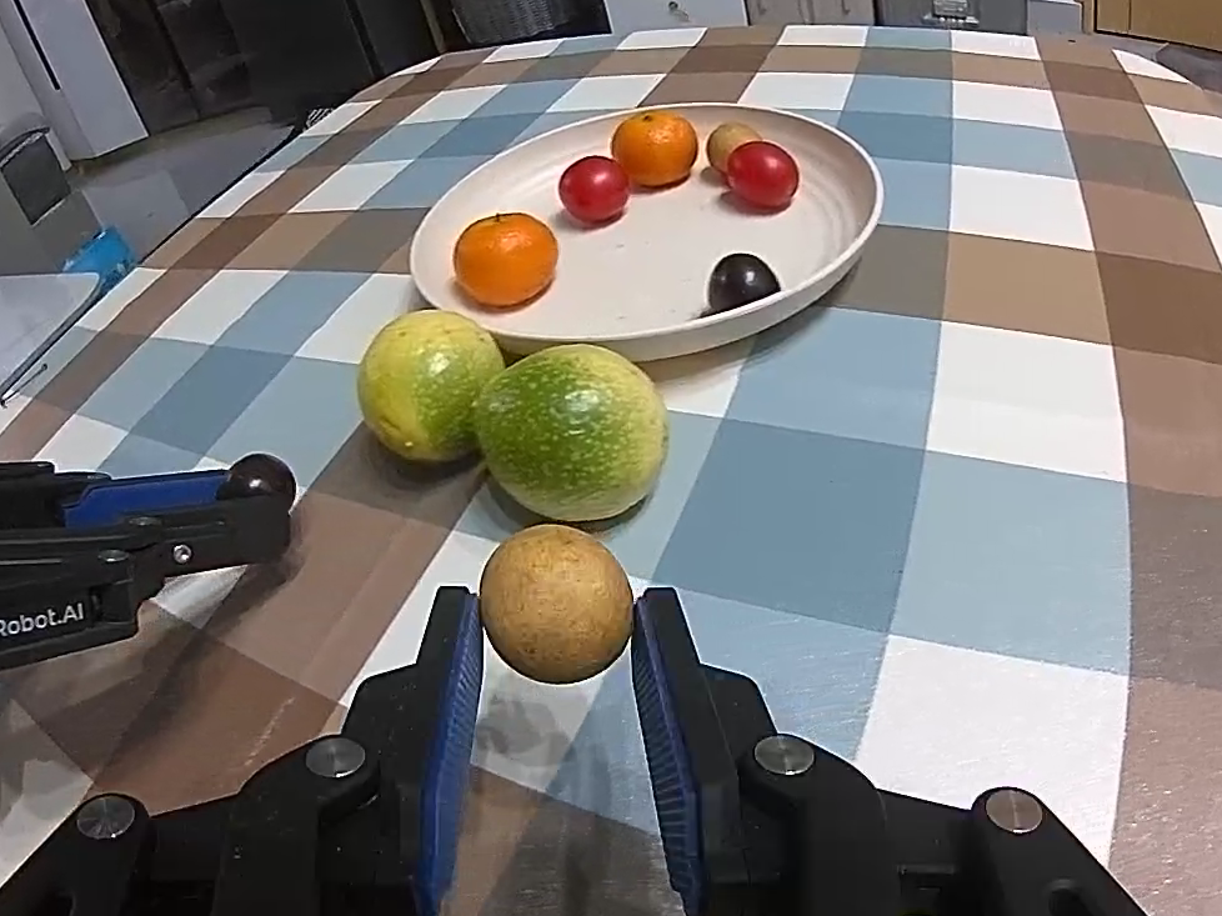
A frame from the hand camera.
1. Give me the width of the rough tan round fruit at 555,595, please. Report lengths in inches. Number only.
0.9
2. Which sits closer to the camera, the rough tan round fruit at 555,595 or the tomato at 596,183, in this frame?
rough tan round fruit
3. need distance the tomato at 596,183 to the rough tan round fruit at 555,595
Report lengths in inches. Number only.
9.9
